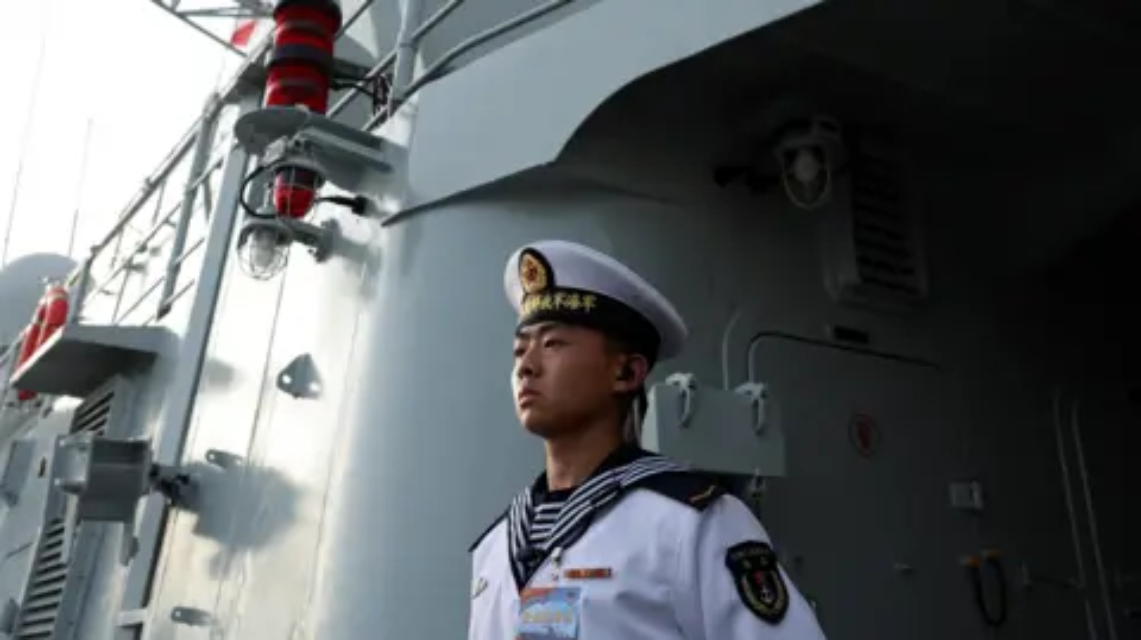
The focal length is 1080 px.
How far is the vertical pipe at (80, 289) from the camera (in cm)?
534.4
